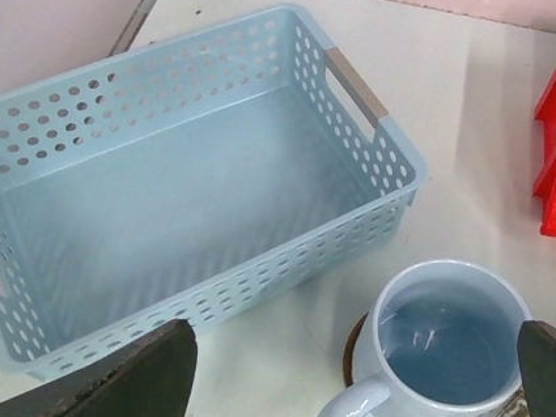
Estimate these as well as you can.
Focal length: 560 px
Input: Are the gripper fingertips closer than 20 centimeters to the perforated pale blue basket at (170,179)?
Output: No.
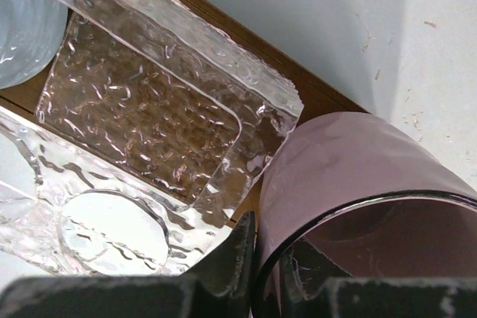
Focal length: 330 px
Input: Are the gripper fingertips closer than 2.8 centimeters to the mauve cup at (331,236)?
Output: No.
